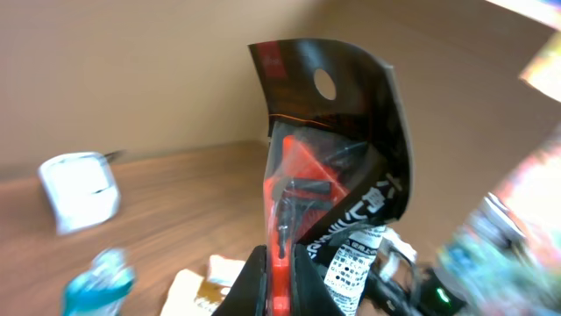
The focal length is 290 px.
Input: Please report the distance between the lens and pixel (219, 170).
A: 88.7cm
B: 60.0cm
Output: A
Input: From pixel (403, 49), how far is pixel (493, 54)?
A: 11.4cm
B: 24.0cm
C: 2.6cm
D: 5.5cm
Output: B
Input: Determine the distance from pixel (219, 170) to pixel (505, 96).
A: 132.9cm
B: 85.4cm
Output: B
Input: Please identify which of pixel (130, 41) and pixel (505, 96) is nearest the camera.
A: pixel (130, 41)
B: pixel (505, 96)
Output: A
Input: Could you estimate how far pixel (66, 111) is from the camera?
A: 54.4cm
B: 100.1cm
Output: A
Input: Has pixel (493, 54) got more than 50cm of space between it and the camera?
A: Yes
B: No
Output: A
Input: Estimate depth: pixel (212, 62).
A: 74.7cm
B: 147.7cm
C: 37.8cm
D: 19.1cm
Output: A
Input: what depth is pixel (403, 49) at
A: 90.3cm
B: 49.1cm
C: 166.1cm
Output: A
